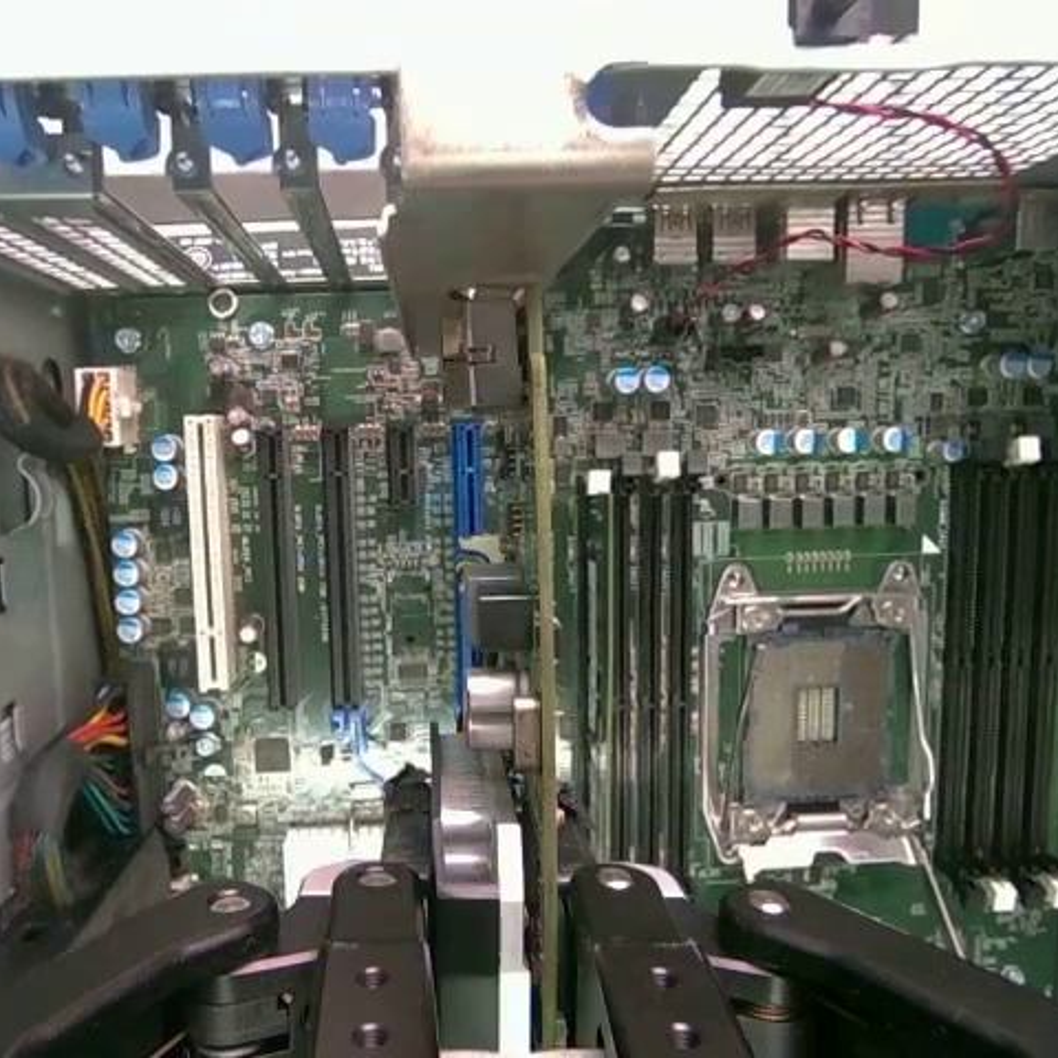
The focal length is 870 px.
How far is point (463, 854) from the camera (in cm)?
11.3
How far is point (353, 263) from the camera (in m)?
0.239
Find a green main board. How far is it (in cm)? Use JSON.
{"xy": [829, 362], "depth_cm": 27.6}
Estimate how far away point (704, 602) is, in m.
0.285
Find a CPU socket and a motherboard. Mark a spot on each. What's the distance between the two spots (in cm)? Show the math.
CPU socket: pixel (816, 750), depth ~ 29.0 cm
Motherboard: pixel (816, 468), depth ~ 28.1 cm
Difference in the image plane ~ 9.4 cm
Depth difference = 29.0 - 28.1 = 0.9 cm
Total distance = sqrt(difference in the image plane**2 + depth difference**2) = sqrt(9.4**2 + 0.9**2) = 9.4 cm
